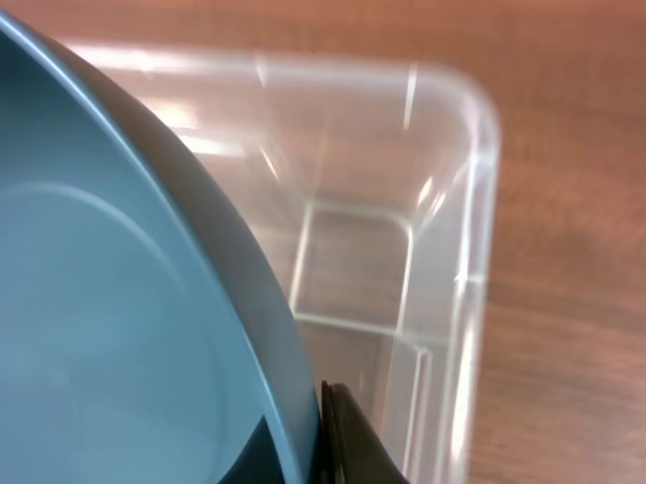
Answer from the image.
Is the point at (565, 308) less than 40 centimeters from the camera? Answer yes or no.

yes

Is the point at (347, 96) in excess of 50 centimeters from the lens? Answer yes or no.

no

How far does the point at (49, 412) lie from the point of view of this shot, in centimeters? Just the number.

13.1

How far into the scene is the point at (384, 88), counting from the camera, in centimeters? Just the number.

30.6

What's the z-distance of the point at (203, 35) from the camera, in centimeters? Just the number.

33.4

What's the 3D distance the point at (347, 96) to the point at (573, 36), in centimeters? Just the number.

16.1

